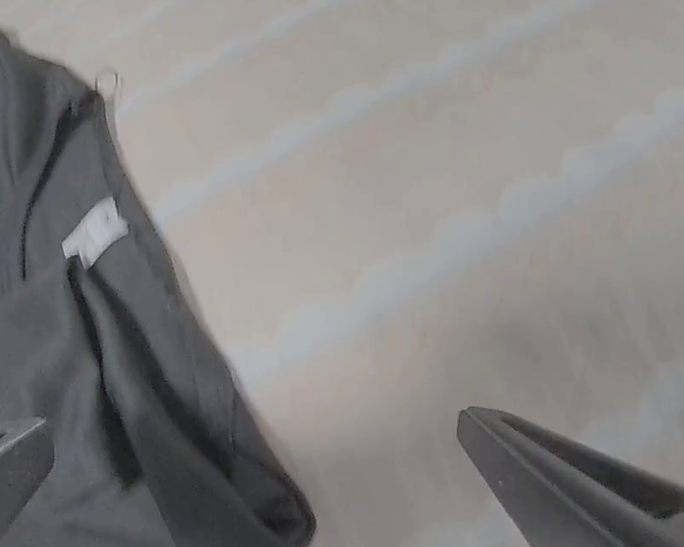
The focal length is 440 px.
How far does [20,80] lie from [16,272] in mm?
132

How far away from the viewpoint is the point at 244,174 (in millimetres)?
173

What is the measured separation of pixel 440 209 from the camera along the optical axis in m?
0.153

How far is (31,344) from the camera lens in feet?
0.445

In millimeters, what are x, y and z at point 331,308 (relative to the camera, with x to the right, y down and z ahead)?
(-3, 11, 144)

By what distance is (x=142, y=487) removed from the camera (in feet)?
0.372

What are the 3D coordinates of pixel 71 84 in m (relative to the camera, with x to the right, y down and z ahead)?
(-0.146, -0.102, 0.198)

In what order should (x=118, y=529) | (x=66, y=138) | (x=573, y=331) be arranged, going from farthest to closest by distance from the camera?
(x=66, y=138), (x=573, y=331), (x=118, y=529)

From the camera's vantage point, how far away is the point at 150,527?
0.110m

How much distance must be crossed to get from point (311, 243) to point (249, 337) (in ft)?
0.127

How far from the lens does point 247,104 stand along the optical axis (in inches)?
7.48

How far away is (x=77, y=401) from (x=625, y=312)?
6.77 inches

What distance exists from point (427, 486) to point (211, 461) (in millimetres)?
58

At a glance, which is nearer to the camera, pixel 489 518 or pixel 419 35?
pixel 489 518

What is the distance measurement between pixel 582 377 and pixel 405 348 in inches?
2.05

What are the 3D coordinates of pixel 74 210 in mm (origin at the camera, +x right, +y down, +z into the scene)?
(-116, -25, 170)

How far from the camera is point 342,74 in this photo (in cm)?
18.9

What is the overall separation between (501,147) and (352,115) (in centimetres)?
6.1

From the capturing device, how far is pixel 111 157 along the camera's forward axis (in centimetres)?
18.1

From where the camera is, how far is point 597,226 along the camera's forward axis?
143 millimetres

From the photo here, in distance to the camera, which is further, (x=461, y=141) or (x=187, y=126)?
(x=187, y=126)

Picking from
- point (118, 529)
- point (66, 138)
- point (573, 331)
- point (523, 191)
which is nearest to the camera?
point (118, 529)

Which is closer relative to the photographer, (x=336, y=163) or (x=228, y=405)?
(x=228, y=405)
